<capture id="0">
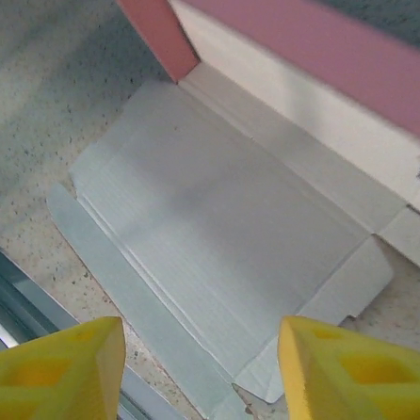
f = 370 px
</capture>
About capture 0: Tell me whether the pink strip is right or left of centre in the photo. left
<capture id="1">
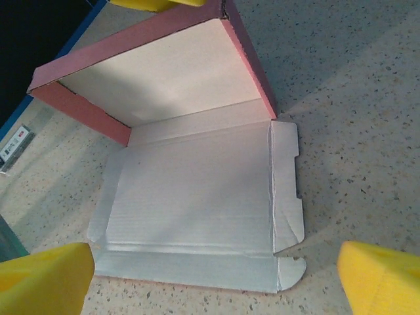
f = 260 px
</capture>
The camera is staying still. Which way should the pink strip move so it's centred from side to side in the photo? right
